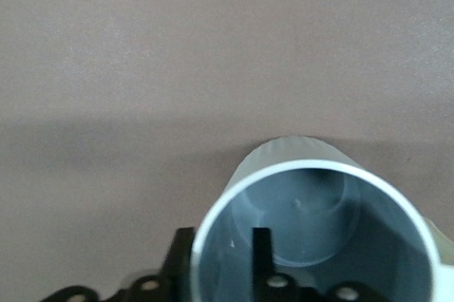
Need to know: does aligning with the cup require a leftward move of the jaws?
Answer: nope
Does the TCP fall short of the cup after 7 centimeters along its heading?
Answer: nope
